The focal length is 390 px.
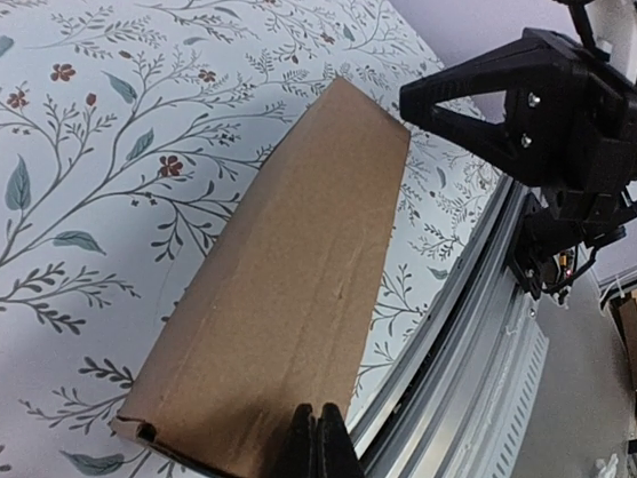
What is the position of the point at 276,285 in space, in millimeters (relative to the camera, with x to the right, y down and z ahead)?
(-12, 14, 114)

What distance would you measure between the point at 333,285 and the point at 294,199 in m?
0.032

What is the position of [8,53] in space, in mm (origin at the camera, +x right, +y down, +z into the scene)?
(-193, -113, 169)

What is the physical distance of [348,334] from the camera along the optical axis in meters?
0.120

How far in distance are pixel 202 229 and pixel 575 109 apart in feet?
0.652

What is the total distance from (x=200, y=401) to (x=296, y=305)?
0.133ft

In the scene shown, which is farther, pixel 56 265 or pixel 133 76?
pixel 133 76

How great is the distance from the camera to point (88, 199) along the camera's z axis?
17.7 cm

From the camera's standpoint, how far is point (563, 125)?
0.147 metres

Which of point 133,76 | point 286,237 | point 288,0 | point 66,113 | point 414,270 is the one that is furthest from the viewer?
point 288,0

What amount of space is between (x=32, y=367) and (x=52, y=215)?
0.075 meters

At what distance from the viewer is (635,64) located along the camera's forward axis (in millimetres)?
115

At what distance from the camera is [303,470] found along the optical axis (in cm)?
6.7

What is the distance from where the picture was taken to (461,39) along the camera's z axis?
574mm

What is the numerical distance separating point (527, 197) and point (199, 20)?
485 mm

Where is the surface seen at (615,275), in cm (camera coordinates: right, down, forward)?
(56.8, 7.6, 59.6)

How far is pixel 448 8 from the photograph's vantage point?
558 millimetres

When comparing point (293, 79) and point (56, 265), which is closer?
point (56, 265)

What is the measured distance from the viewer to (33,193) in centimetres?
15.9

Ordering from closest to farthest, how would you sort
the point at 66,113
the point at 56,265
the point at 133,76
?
the point at 56,265 < the point at 66,113 < the point at 133,76

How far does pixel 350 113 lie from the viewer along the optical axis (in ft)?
0.569

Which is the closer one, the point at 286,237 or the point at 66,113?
the point at 286,237

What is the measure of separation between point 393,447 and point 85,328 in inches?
7.61
